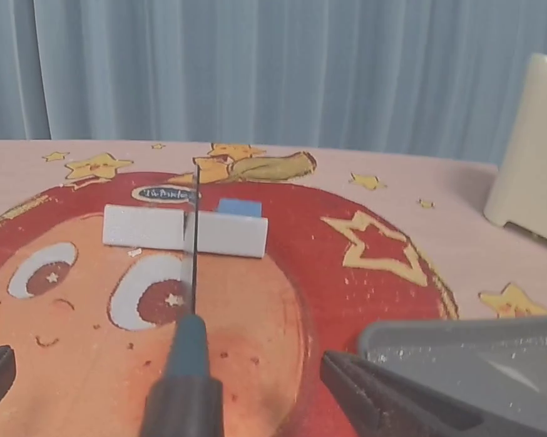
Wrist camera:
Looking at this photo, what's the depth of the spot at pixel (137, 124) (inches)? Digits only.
35
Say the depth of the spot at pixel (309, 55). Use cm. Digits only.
82
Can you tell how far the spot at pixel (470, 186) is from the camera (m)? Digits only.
0.38
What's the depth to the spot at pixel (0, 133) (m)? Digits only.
0.83
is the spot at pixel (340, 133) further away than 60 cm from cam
Yes
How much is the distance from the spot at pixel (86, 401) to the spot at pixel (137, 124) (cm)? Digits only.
92
